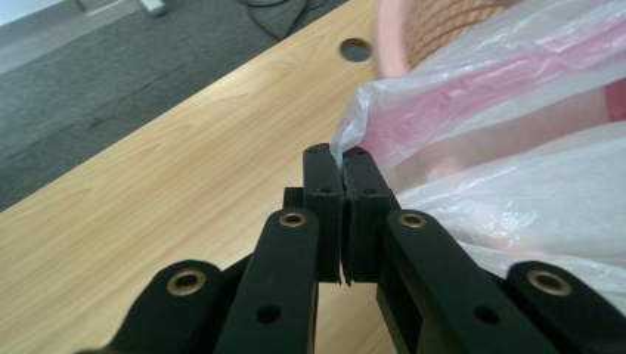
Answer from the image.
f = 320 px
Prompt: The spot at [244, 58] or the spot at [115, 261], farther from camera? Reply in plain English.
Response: Farther: the spot at [244, 58]

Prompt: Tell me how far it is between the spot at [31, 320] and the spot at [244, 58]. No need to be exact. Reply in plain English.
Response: Just about 113 cm.

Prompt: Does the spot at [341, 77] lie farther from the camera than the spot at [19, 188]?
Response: no

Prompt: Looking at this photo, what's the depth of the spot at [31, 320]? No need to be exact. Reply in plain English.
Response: The spot at [31, 320] sits about 33 cm away.

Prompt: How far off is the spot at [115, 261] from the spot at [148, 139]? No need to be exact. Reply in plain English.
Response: About 16 cm apart.

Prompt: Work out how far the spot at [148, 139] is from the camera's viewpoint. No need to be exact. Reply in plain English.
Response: I'd estimate 41 cm.

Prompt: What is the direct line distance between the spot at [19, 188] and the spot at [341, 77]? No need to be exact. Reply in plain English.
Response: Around 117 cm.

